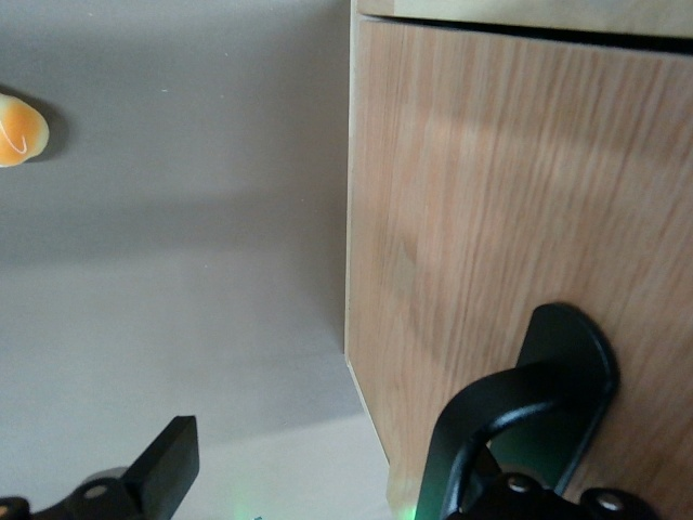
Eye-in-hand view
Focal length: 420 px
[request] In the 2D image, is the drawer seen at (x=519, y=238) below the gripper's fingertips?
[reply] No.
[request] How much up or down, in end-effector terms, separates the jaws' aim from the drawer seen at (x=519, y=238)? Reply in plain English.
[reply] The drawer seen at (x=519, y=238) is 64 mm up.
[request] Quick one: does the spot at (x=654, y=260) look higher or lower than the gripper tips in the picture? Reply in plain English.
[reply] The spot at (x=654, y=260) is higher in the picture.
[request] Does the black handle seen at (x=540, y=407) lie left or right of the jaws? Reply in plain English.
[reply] Pretty sure it's right.
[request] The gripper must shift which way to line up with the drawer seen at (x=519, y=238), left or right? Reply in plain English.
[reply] Pretty sure it's right.
